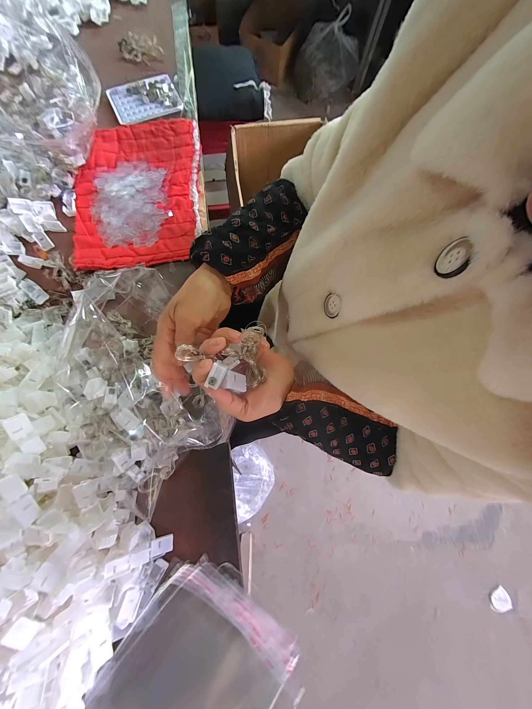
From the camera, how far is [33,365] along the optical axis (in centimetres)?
30.7

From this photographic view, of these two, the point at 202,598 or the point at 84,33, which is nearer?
the point at 202,598

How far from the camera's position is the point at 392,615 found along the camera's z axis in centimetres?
97.7

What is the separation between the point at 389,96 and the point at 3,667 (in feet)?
1.919

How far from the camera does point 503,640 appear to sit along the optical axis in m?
0.978

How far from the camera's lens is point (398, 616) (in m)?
0.977

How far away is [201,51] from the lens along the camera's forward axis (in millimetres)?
709

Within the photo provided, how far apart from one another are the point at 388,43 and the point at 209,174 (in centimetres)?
126.6

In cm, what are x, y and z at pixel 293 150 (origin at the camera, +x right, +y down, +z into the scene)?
(10.3, -75.0, 82.8)

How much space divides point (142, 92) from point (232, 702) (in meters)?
0.971

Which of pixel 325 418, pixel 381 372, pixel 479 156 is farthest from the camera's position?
pixel 325 418

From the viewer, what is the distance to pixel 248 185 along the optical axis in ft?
2.987

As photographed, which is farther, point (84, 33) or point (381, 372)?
point (84, 33)

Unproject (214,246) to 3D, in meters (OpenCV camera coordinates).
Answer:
(-0.057, -0.121, 0.252)

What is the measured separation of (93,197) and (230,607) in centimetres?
67.9

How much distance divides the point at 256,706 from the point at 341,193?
1.911 ft

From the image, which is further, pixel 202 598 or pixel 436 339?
pixel 202 598

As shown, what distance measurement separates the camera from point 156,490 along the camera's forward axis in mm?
303

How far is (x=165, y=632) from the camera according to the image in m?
0.287

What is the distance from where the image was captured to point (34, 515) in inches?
9.44

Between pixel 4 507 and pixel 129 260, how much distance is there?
0.347 metres

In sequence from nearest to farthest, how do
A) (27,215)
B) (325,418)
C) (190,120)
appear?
1. (325,418)
2. (27,215)
3. (190,120)

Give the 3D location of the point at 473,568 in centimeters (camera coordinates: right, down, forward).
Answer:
(95.0, 98.3, 103.4)
